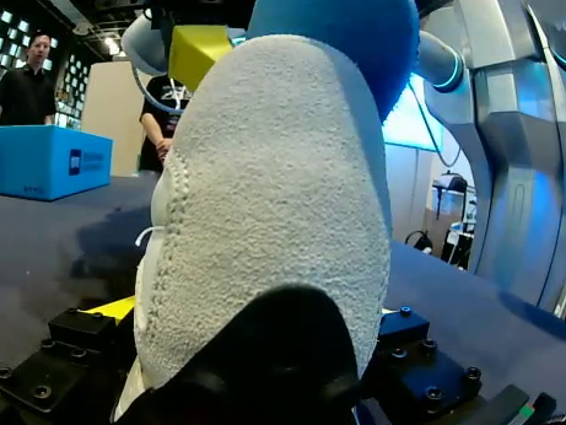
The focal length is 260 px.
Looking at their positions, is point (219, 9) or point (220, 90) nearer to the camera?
point (220, 90)

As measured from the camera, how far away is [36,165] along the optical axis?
0.301 meters

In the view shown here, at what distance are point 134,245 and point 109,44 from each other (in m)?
6.367

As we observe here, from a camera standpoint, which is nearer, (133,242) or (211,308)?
(211,308)

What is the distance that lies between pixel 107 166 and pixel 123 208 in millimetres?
347

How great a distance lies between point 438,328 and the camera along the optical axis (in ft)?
0.535

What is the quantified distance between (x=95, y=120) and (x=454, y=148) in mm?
3882

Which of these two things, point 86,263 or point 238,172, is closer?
point 238,172

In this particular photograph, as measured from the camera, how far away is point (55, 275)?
0.138 metres

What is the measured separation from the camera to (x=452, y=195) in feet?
8.116

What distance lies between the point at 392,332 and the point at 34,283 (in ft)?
0.704

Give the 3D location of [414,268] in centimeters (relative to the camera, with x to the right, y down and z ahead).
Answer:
(17.6, 7.4, 30.8)

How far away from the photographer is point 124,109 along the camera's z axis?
6.859 feet

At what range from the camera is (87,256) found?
0.187m

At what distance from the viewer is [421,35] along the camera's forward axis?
0.432 meters

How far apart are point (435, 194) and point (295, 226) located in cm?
319.2

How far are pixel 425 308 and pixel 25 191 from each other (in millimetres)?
620

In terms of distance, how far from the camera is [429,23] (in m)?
0.529

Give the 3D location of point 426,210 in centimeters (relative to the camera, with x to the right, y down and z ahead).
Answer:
(172.4, 0.0, 276.2)

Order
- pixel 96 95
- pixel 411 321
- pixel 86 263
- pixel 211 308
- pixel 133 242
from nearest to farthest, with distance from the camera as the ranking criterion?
pixel 211 308 < pixel 411 321 < pixel 86 263 < pixel 133 242 < pixel 96 95

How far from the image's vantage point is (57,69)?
11.382ft

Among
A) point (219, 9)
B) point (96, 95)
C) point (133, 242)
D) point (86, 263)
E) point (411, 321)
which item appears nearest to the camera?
point (411, 321)

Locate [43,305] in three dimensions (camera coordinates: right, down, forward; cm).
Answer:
(-14.4, 6.2, 10.1)
